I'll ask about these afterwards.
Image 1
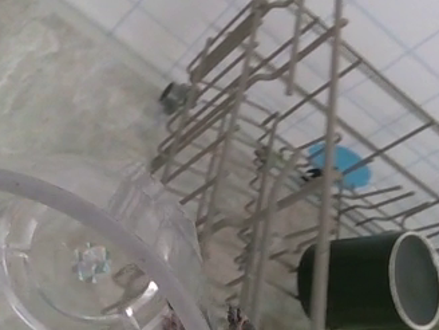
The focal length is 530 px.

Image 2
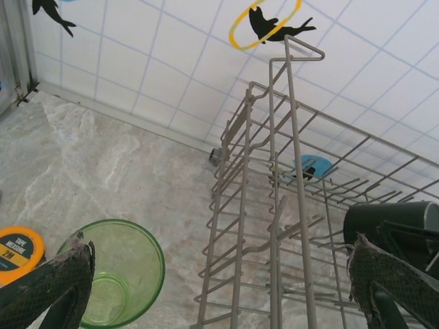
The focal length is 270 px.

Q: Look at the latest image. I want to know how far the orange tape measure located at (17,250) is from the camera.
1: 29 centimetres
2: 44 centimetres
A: 1
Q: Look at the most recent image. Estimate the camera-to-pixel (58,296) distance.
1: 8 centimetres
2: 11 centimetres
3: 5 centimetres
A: 1
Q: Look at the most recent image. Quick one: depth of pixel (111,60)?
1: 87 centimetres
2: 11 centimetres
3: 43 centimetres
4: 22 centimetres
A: 3
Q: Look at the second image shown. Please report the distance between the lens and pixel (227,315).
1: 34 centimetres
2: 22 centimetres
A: 1
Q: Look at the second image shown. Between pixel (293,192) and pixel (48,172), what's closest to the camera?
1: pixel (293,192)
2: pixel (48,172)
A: 2
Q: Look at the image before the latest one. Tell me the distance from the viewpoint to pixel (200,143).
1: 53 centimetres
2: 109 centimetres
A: 1
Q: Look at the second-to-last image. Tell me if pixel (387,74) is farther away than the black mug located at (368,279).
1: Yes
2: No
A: 1
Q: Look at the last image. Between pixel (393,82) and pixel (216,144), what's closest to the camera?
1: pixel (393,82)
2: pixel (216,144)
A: 1
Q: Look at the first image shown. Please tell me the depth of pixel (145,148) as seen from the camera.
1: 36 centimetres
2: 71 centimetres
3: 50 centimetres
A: 3
